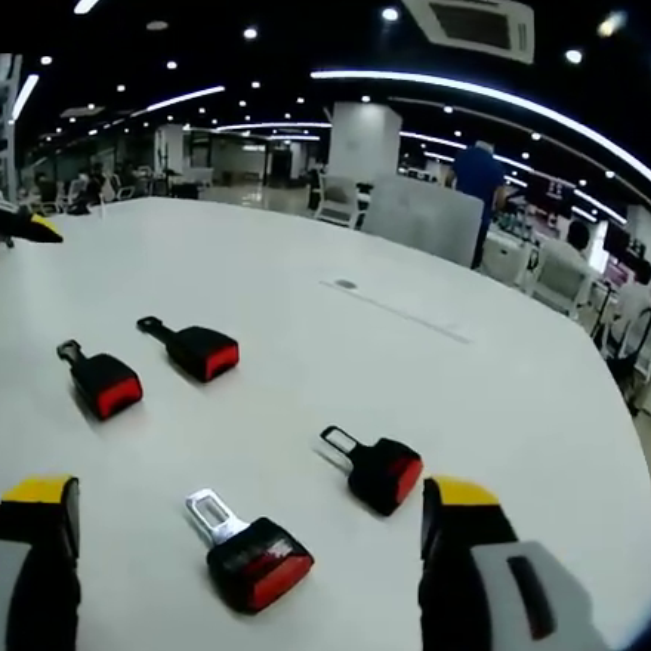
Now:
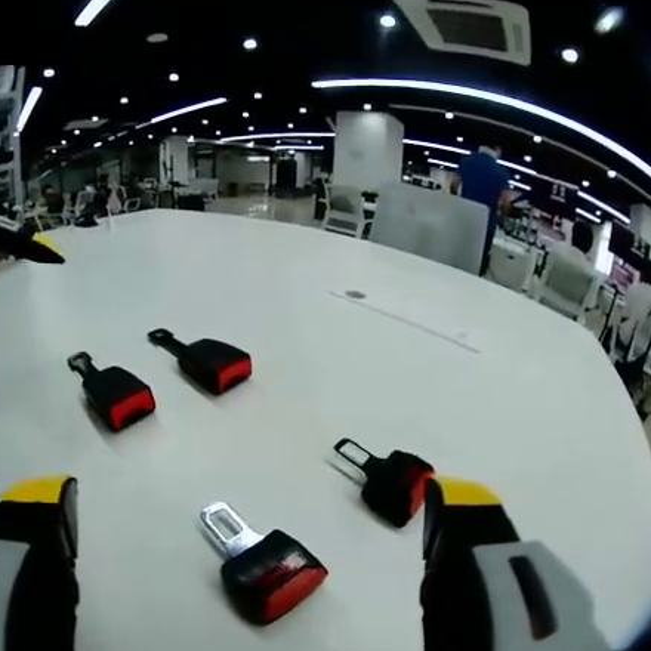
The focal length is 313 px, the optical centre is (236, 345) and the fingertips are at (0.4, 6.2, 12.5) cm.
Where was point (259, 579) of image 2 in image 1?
[245, 567]
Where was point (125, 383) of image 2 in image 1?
[113, 371]
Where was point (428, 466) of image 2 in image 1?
[415, 455]
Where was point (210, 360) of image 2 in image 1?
[199, 347]
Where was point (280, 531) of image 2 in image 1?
[266, 519]
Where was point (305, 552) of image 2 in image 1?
[291, 540]
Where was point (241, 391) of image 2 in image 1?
[229, 378]
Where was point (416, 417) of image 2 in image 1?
[404, 407]
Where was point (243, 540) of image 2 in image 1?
[229, 528]
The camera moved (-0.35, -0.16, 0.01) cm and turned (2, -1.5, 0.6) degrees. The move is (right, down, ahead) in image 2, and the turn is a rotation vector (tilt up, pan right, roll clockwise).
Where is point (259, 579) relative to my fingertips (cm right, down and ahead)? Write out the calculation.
Same point in image 1: (245, 567)
Lens distortion: too large to triangulate
Depth by eye ≈ 13.1 cm
Right of the camera ≈ 1.2 cm
Down from the camera ≈ 12.4 cm
From the fingertips = (right, down, depth) - fingertips = (1.2, 12.4, 13.1) - (0.4, 6.2, 12.5) = (0.8, 6.2, 0.6) cm
Between the fingers? no
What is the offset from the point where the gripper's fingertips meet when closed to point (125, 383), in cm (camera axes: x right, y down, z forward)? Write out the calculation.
Same point in image 1: (113, 371)
Lens distortion: small
Corrected for the turn = (113, 371) rotated by (-2, 1.5, -0.6) degrees = (122, 383)
Shift in x = 122 - 125 = -3 px, too small to triangulate
Depth by eye ≈ 26.7 cm
Right of the camera ≈ -10.0 cm
Down from the camera ≈ 3.5 cm
From the fingertips = (right, down, depth) - fingertips = (-10.0, 3.5, 26.7) - (0.4, 6.2, 12.5) = (-10.4, -2.7, 14.2) cm
Between the fingers? no
